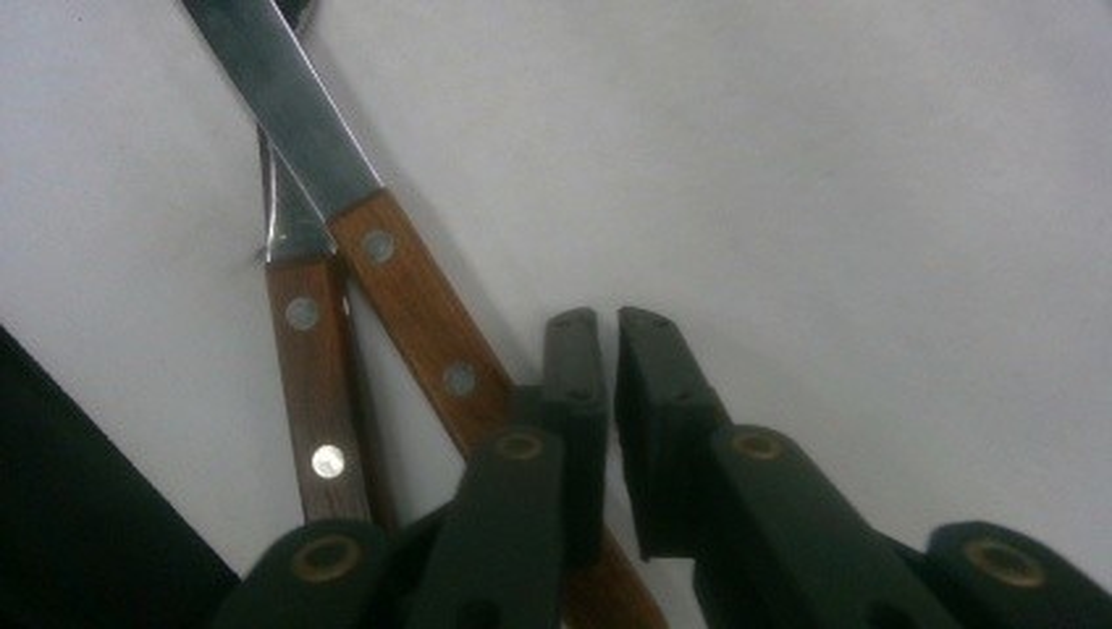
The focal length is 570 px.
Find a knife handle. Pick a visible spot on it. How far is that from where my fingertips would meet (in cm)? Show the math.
Where the fingertips would meet: at (599, 358), depth ~ 11.2 cm
Knife handle: at (329, 412), depth ~ 10.3 cm
Ahead = object depth - fingertip depth = 10.3 - 11.2 = -0.9 cm
Right of the fingertips ~ -5.0 cm
Down from the fingertips ~ 0.9 cm
Total distance = sqrt(ahead**2 + right**2 + down**2) = sqrt((-0.9)**2 + (-5.0)**2 + 0.9**2) = 5.2 cm
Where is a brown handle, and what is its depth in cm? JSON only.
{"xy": [457, 370], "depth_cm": 9.8}
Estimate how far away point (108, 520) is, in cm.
10.9
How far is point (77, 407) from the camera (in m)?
0.11
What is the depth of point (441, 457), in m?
0.11
